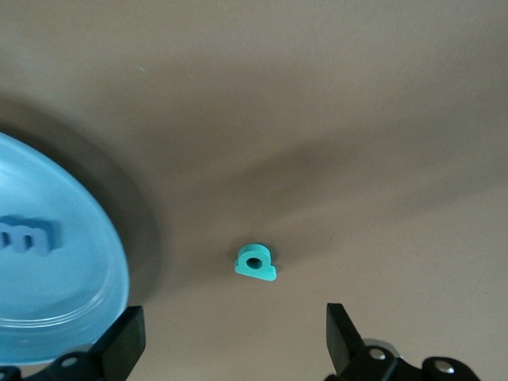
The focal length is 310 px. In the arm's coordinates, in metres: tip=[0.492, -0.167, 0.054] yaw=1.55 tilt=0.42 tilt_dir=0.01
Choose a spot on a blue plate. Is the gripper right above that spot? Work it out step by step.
Blue plate: at (64, 273)
Where the gripper would land: (240, 238)
Error right in the picture ≈ -0.129 m
Error up in the picture ≈ -0.022 m
Picture right, in the arm's axes = (cos(yaw), sin(yaw)) = (cos(1.55), sin(1.55)) = (0.021, 1.000)
Picture up, in the arm's axes = (-sin(yaw), cos(yaw)) = (-1.000, 0.021)
Move = error right × picture right + error up × picture up = -0.129 × (0.021, 1.000) + (-0.022) × (-1.000, 0.021) = (0.019, -0.129) m
New position = tip + move = (0.492, -0.167) + (0.019, -0.129) = (0.511, -0.296) m
Distance to move = √(0.019² + (-0.129)²) = 0.130 m
Lined up (within 0.02 m)? 0.130 ≥ 0.02, so no
